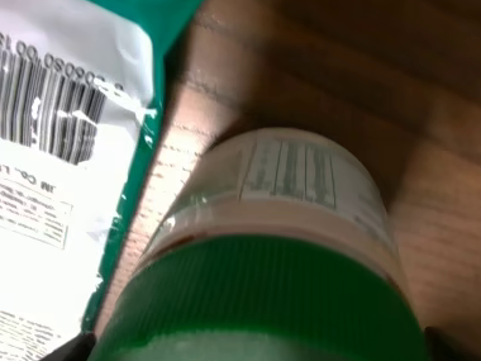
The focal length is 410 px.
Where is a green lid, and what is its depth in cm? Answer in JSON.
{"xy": [261, 348], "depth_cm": 6.1}
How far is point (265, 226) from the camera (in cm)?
7.9
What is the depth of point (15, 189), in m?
0.133
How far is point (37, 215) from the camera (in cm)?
13.9
